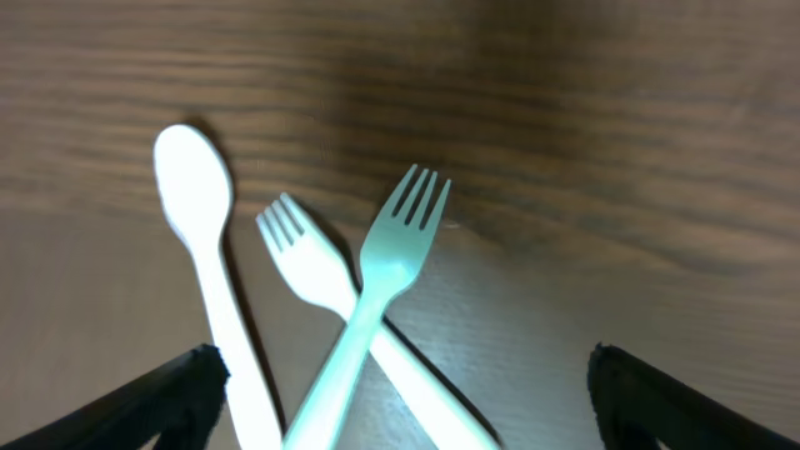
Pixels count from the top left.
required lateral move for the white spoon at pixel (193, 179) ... left
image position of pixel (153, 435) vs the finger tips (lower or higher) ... lower
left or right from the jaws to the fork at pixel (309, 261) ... left
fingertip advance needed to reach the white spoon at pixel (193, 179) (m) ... 0.109
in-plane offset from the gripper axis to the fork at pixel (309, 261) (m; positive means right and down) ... [-0.042, 0.023]
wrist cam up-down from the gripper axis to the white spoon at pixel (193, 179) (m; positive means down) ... -0.009
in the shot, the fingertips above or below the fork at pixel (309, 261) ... below
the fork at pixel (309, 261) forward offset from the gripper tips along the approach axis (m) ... 0.087
